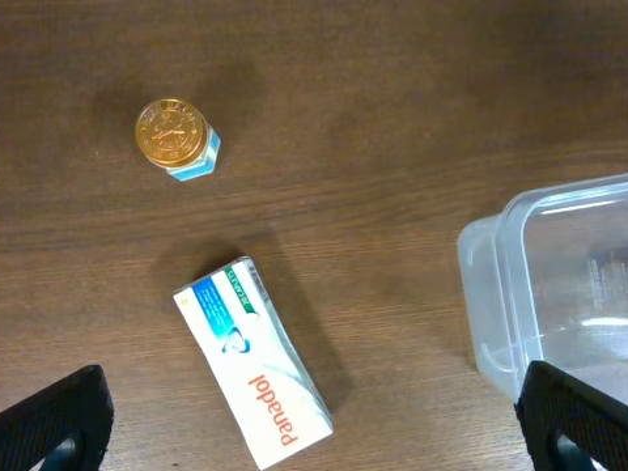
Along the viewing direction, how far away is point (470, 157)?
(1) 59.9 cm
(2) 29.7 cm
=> 2
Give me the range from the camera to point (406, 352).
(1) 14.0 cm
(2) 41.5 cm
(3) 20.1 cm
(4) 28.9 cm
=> 4
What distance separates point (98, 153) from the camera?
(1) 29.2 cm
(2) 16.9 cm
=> 1
